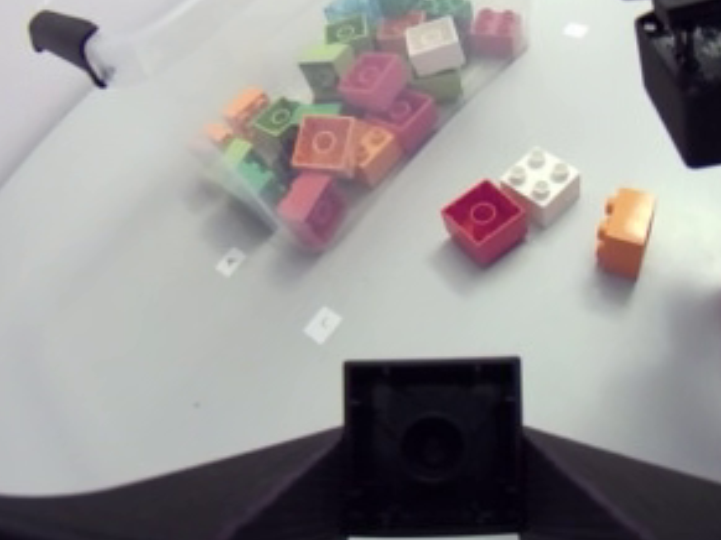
| greater camera distance (the surface at (301, 3), the surface at (209, 318)) | the surface at (209, 318) |
| closest to lens, the surface at (60, 300) or the surface at (452, 253) | the surface at (452, 253) |
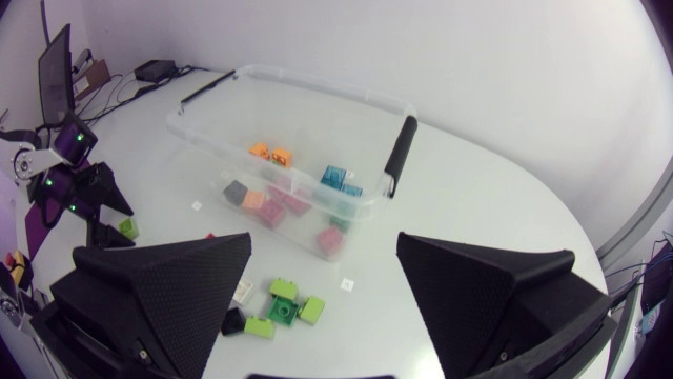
| greater camera distance (the surface at (388, 207), the surface at (216, 328)) | the surface at (388, 207) |
| closest to lens, the surface at (462, 27) or the surface at (213, 264) | the surface at (213, 264) |
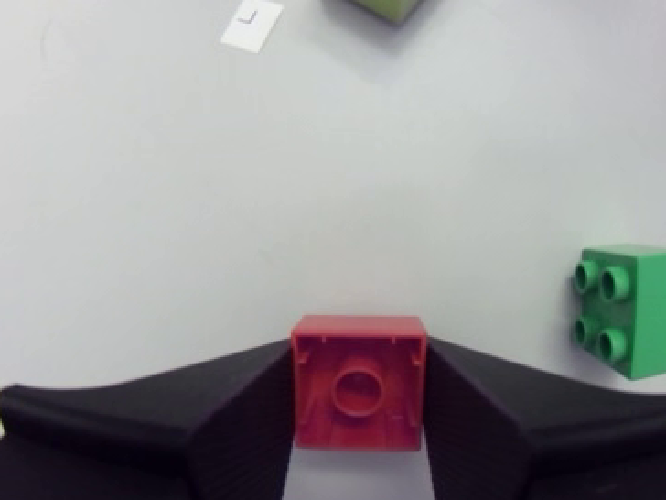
| greater camera distance (the surface at (97, 118), the surface at (328, 444)) | the surface at (97, 118) |
| closest to lens, the surface at (416, 369) or the surface at (77, 304) | the surface at (416, 369) |
